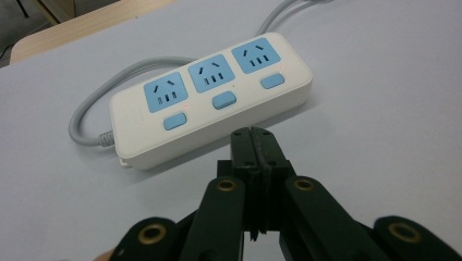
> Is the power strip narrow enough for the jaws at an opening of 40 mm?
no
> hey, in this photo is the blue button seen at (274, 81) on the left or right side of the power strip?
right
